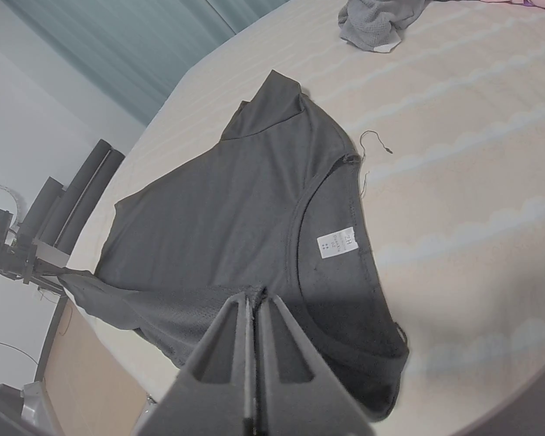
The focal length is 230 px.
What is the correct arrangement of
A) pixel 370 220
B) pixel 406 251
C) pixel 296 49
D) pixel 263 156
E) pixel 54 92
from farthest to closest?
1. pixel 54 92
2. pixel 296 49
3. pixel 263 156
4. pixel 370 220
5. pixel 406 251

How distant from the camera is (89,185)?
1.750 meters

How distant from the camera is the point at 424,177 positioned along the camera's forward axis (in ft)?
0.567

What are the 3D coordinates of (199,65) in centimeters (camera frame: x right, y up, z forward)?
(-42.0, 89.2, 108.9)

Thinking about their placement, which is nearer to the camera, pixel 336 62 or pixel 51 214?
pixel 336 62

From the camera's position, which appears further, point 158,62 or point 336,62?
point 158,62

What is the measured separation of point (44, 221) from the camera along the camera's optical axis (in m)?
1.430

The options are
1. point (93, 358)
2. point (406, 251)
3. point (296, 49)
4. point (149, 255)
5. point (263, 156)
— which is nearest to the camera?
point (406, 251)

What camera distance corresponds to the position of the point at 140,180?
58.3 centimetres

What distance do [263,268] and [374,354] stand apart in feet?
0.403

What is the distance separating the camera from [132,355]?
269 mm

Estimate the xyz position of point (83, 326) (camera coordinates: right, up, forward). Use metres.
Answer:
(-1.418, -0.915, 1.335)

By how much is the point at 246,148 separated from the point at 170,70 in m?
1.929

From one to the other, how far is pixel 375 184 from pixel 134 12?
6.951 feet

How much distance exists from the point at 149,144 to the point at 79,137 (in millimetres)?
1810

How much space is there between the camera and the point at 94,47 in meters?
1.363

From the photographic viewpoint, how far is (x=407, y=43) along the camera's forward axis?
24.1 cm

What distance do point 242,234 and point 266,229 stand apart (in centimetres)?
3.3

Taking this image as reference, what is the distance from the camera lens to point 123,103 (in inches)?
77.18

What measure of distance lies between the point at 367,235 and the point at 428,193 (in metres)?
0.062

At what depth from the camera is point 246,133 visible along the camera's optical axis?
1.141ft

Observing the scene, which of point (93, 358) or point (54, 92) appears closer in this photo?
point (93, 358)

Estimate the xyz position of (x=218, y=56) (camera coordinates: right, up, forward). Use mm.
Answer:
(-250, 776, 898)
